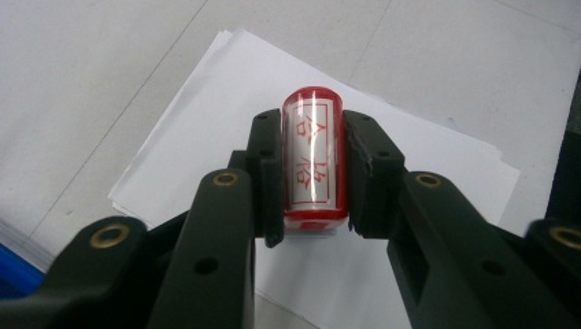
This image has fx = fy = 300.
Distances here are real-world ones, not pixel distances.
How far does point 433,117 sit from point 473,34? distance from point 473,34 to point 433,117 is roughly 2.4 inches
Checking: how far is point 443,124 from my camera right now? Point 443,124 is at a depth of 5.9 inches.
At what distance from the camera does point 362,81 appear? The range from the camera to point 362,81 is 6.0 inches.
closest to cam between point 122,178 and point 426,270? Of point 122,178 and point 426,270, the camera is closer to point 426,270.
